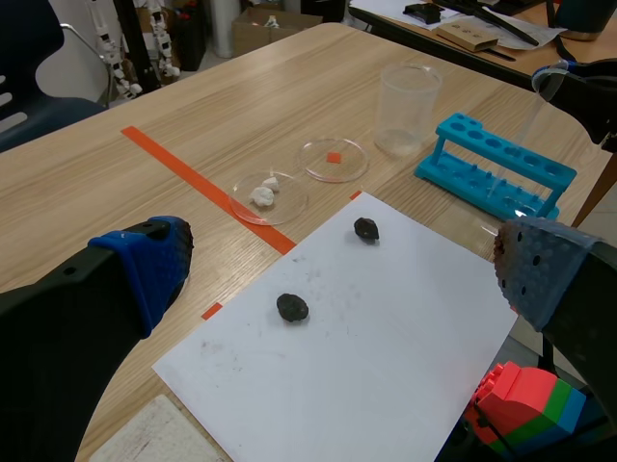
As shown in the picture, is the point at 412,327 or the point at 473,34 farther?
the point at 473,34

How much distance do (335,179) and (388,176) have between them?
68 mm

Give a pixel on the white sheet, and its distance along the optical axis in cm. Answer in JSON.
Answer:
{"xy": [386, 347], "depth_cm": 32.6}

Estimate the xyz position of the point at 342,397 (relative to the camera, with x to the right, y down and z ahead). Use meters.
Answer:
(0.024, 0.125, 0.297)

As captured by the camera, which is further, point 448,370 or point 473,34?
point 473,34

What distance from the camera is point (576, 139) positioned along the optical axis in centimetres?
56.0

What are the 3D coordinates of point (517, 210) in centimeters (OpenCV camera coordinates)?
(23.4, -3.2, 42.9)

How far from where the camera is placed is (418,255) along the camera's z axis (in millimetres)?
396

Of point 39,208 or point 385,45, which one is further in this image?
point 385,45

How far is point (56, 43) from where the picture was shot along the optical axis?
0.997 metres

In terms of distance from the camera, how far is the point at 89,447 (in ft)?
0.878

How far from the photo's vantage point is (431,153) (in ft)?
1.705

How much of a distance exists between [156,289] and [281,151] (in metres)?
0.428

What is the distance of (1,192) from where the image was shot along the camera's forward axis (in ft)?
1.425

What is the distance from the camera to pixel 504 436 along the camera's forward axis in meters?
0.286

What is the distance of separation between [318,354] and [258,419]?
0.069 metres

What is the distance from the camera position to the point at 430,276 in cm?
37.8

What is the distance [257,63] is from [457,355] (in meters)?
0.594
